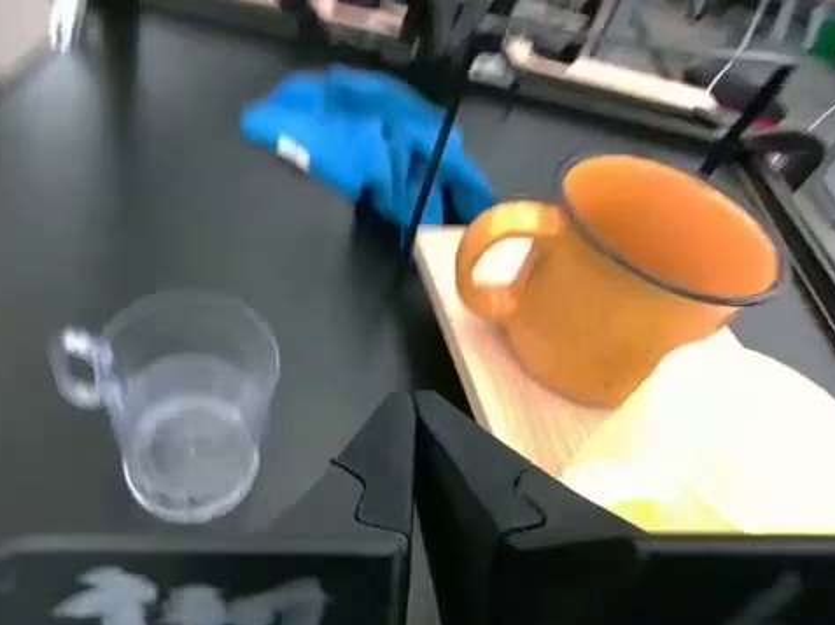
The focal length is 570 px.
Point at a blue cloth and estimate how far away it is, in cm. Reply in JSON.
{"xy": [342, 119], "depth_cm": 50.2}
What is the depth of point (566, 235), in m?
0.26
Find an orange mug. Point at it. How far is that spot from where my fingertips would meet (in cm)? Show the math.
Where the fingertips would meet: pixel (409, 412), depth ≈ 10.9 cm
Orange mug: pixel (622, 263), depth ≈ 23.0 cm
Forward = object depth - fingertip depth = 23.0 - 10.9 = 12.1 cm
Right of the fingertips ≈ 9.9 cm
Down from the fingertips ≈ -4.0 cm
Distance = sqrt(forward^2 + right^2 + down^2) = sqrt(12.1^2 + 9.9^2 + (-4.0)^2) = 16.1 cm
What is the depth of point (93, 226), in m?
0.38
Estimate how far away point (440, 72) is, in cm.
60.8
